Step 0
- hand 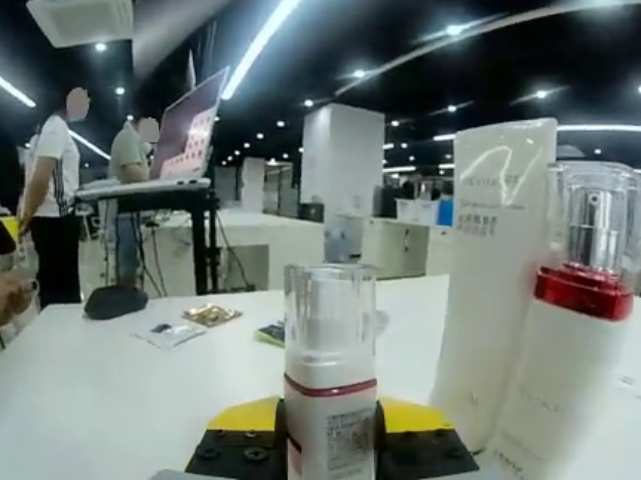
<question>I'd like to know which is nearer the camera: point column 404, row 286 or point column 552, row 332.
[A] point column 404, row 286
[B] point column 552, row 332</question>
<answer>B</answer>
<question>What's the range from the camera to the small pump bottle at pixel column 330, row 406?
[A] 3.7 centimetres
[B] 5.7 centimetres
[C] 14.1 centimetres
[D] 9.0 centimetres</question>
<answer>D</answer>
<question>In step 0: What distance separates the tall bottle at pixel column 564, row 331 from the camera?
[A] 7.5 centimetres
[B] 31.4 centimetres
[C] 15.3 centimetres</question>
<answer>A</answer>
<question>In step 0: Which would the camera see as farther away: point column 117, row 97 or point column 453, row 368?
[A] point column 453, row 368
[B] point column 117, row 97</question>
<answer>B</answer>
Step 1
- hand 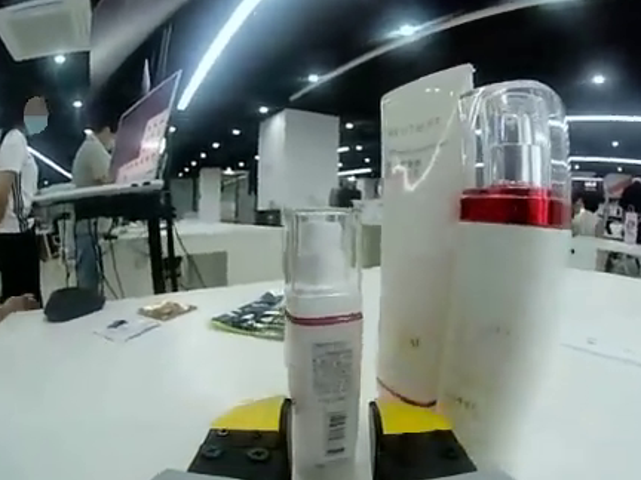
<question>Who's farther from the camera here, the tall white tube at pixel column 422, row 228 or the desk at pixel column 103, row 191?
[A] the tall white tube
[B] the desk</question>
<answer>B</answer>
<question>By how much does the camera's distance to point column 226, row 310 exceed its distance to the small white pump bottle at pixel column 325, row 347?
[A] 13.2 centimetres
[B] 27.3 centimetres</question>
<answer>B</answer>
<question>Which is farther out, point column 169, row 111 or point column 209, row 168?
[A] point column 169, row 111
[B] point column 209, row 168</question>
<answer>B</answer>
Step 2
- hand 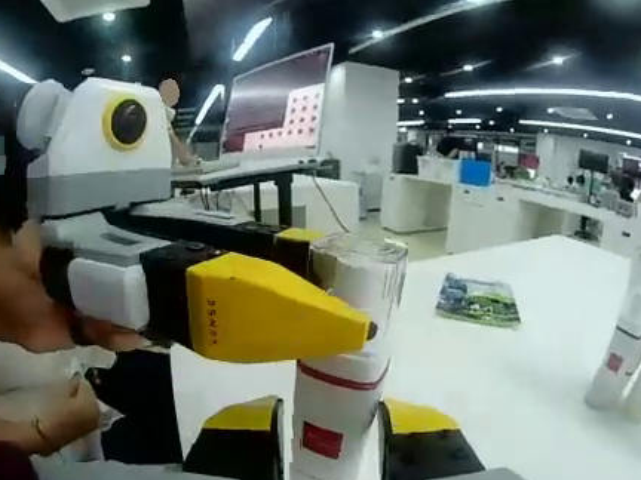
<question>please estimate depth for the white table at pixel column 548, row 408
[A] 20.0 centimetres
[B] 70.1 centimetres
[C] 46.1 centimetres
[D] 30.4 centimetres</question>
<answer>A</answer>
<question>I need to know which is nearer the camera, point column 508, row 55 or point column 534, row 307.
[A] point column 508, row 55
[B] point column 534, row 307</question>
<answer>B</answer>
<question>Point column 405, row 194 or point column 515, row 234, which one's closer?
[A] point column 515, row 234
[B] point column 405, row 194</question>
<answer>A</answer>
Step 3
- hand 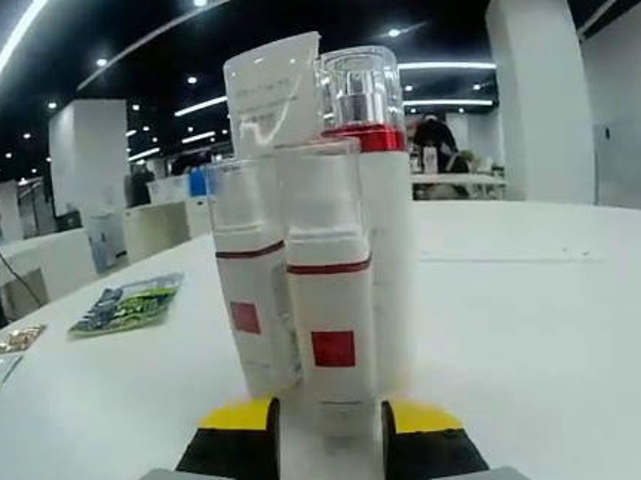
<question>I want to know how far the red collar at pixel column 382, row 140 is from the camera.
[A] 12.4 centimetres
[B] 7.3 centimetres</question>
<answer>A</answer>
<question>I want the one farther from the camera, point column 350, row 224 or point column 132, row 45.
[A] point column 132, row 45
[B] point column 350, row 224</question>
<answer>A</answer>
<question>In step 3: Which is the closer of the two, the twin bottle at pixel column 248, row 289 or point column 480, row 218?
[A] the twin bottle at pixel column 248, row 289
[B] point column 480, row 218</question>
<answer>A</answer>
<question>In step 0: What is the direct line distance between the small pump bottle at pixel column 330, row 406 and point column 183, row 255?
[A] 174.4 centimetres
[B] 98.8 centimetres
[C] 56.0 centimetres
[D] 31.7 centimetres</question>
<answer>A</answer>
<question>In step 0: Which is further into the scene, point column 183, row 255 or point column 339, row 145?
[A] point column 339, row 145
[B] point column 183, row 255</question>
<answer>A</answer>
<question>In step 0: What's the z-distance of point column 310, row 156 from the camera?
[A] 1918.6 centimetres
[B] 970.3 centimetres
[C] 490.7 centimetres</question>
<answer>C</answer>
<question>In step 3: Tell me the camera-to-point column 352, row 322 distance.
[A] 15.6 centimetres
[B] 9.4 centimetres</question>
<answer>B</answer>
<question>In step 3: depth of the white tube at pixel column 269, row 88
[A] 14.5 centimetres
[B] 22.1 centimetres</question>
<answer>A</answer>
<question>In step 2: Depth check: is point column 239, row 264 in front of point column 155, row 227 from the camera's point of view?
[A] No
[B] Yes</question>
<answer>B</answer>
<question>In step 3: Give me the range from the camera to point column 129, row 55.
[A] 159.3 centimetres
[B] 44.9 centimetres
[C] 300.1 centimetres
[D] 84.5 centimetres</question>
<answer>C</answer>
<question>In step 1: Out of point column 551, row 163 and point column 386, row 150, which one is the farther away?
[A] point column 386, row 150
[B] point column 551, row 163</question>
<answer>A</answer>
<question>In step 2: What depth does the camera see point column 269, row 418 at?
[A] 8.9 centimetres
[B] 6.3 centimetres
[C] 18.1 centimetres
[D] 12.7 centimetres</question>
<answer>A</answer>
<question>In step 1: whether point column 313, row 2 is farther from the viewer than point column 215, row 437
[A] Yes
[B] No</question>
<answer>A</answer>
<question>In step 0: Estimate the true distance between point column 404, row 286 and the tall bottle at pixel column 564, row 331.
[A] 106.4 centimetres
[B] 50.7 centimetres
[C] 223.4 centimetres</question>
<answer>B</answer>
